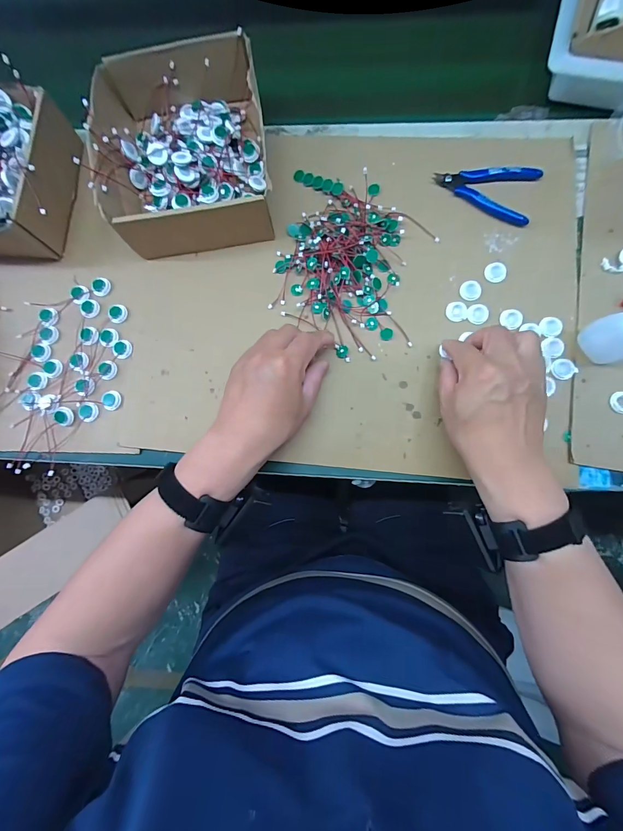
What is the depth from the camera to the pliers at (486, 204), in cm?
41.3
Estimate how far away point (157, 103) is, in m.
0.38
